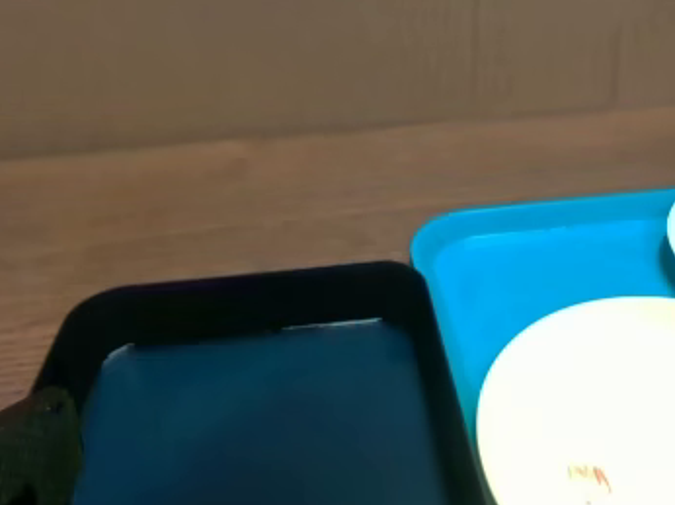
* **the turquoise tray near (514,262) camera distance:** 412 millimeters
* **lateral move to align with the turquoise tray:** Right: 81 millimeters
